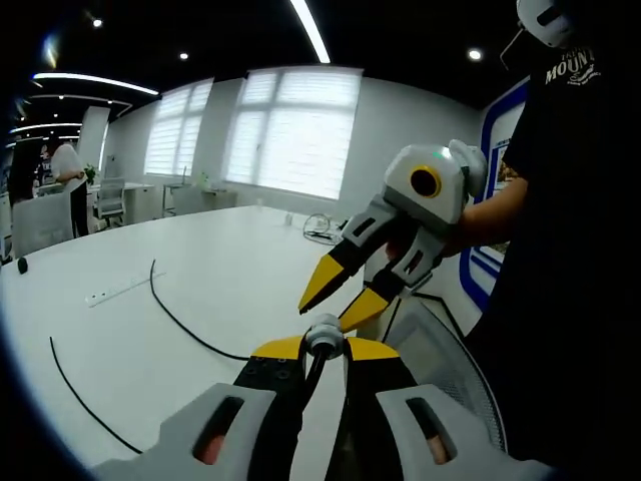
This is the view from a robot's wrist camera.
Which one's further back, the spot at 296,275 or the gland at 323,337? Use a full sentence. Between the spot at 296,275 and the gland at 323,337, the object deeper in the scene is the spot at 296,275.
depth from camera for the spot at 282,73
[m] Use a full sentence. The picture puts the spot at 282,73 at a depth of 2.40 m.
Guess how far the spot at 283,212 is from the lens. [m] Use a full sentence. The picture puts the spot at 283,212 at a depth of 1.98 m.
How far does the camera sit from the spot at 309,209? [m] Use a full sentence. The spot at 309,209 has a depth from the camera of 2.67 m.
